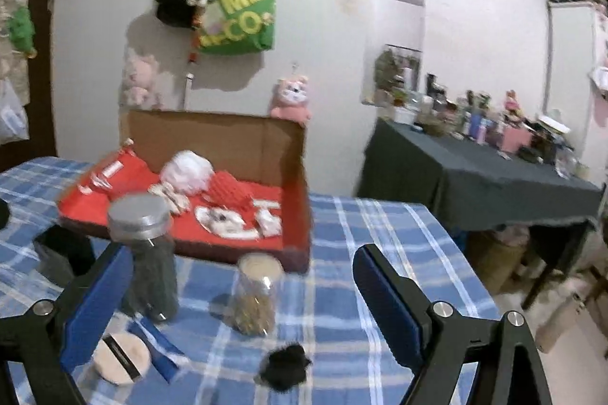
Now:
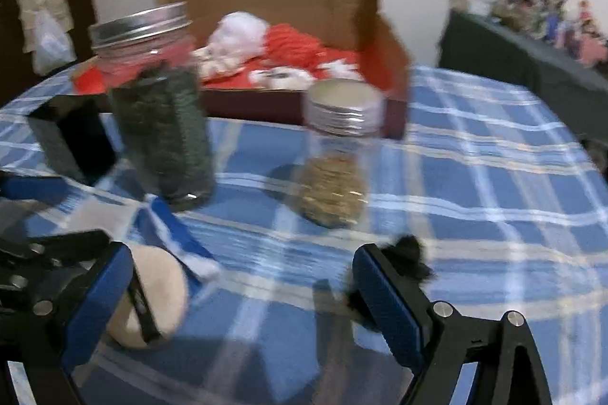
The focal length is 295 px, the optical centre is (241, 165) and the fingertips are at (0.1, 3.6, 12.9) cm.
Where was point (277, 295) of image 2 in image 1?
[222, 374]
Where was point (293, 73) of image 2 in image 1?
[230, 216]
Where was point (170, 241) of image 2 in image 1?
[157, 345]
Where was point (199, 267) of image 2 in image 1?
[177, 360]
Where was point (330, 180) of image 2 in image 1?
[252, 306]
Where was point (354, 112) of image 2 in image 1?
[265, 282]
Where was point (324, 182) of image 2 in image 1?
[247, 308]
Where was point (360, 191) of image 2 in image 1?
[270, 313]
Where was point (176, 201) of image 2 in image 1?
[154, 318]
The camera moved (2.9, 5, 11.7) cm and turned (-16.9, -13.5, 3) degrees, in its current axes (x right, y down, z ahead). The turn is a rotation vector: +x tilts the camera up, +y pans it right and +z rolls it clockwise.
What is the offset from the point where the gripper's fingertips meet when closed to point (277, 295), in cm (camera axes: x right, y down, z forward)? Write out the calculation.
In image 1: (222, 374)
Lens distortion: too large to triangulate
Depth by eye ≈ 13.8 cm
Right of the camera ≈ 1.8 cm
Down from the camera ≈ 6.6 cm
Offset = (right, down, depth) - fingertips = (1.8, 6.6, 13.8) - (0.1, 3.6, 12.9) = (1.7, 3.0, 0.9) cm
Would closing now pinch that exact spot? no
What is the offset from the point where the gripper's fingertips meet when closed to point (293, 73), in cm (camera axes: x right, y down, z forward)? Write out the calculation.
In image 1: (230, 216)
Lens distortion: too large to triangulate
Depth by eye ≈ 32.8 cm
Right of the camera ≈ 6.1 cm
Down from the camera ≈ -10.7 cm
Offset = (right, down, depth) - fingertips = (6.1, -10.7, 32.8) - (0.1, 3.6, 12.9) = (6.0, -14.3, 19.9) cm
Would closing now pinch that exact spot? no
